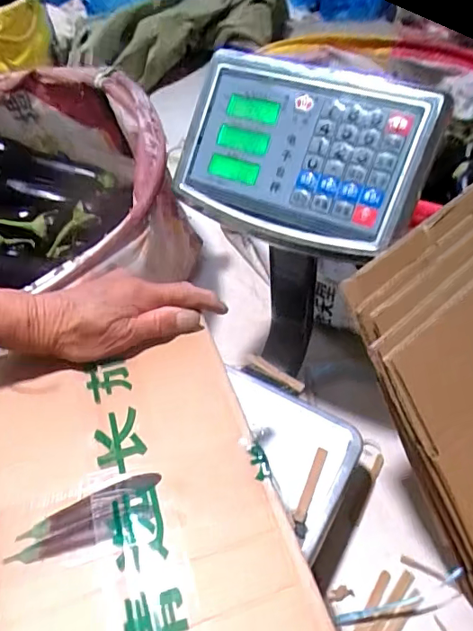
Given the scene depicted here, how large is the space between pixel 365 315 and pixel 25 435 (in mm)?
270

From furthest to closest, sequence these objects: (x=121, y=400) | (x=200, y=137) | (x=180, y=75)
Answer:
(x=180, y=75) > (x=200, y=137) > (x=121, y=400)

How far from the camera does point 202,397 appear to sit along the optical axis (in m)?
0.362

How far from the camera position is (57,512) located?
1.038ft

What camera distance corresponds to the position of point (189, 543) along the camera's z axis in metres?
0.302

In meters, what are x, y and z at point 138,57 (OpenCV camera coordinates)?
(-0.232, -0.609, 1.184)

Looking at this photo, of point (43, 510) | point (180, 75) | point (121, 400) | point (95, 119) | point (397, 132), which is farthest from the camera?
point (180, 75)

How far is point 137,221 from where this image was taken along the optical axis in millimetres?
591

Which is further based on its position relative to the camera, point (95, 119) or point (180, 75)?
point (180, 75)

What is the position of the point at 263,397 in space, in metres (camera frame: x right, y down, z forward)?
(0.033, 0.099, 0.604)

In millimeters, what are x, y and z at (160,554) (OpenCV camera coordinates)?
(-45, 141, 297)

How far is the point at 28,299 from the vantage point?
367 mm

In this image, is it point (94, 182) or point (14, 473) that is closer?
point (14, 473)

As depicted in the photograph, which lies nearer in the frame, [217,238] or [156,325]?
[156,325]

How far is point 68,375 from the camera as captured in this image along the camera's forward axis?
384mm

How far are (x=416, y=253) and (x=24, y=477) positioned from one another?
351 millimetres

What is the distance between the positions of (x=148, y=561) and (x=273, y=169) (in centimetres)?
35.5

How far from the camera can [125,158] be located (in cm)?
84.8

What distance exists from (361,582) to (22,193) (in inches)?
31.79

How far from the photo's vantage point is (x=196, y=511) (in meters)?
0.314

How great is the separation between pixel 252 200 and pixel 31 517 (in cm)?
33.1

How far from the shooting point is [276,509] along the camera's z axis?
0.316 meters

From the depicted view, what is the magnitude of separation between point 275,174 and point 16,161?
23.87 inches
